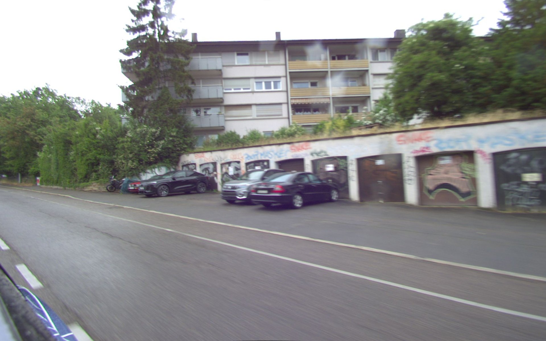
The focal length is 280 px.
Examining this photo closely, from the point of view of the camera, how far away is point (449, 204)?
1140cm

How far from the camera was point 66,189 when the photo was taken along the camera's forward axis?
26.7 metres

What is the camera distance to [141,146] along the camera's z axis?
22.4 m

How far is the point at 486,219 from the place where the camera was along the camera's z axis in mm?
8773

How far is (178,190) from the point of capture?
59.9 ft

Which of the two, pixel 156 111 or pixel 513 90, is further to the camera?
pixel 156 111

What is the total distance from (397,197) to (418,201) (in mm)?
871

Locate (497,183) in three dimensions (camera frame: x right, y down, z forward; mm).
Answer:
(8194, 477, 10181)

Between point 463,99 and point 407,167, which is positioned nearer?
point 407,167

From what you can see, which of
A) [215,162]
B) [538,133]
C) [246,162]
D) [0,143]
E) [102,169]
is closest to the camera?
[538,133]

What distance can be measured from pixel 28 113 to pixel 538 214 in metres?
52.4

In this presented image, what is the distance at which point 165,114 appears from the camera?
23147mm

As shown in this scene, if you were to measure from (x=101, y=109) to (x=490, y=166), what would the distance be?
56955 mm

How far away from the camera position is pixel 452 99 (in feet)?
49.4

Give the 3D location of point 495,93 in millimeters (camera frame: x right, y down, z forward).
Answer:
(11124, -3597, 13897)

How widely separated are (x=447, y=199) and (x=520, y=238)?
17.7 feet

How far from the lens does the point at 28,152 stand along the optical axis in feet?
131

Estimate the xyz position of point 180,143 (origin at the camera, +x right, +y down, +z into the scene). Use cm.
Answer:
(-726, -209, 2339)

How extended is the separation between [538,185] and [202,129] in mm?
24631

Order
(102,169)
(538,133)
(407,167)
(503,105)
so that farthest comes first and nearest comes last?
(102,169) > (503,105) > (407,167) > (538,133)

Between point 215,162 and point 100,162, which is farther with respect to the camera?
point 100,162

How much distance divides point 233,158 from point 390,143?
10345 millimetres

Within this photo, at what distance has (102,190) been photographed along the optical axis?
22810 millimetres
